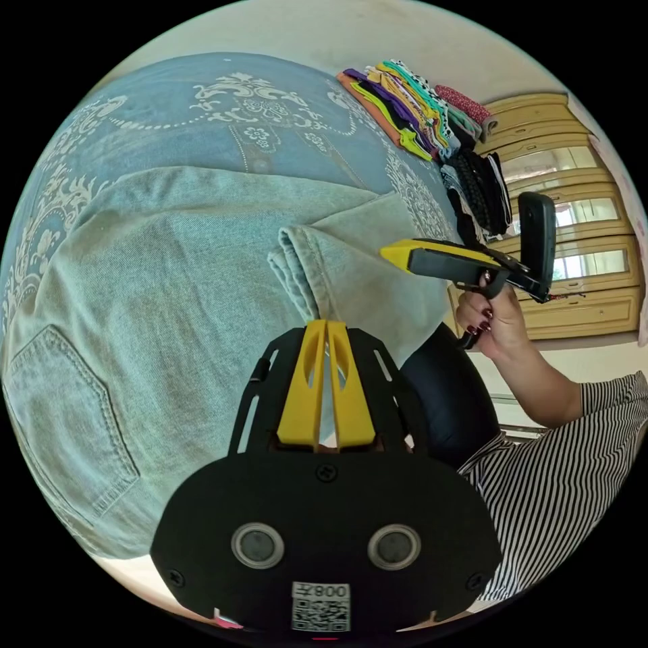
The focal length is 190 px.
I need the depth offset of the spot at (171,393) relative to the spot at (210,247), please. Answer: -29 mm
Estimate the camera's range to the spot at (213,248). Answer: 151 mm
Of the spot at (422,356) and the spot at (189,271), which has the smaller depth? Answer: the spot at (189,271)
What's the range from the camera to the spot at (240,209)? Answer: 164 mm
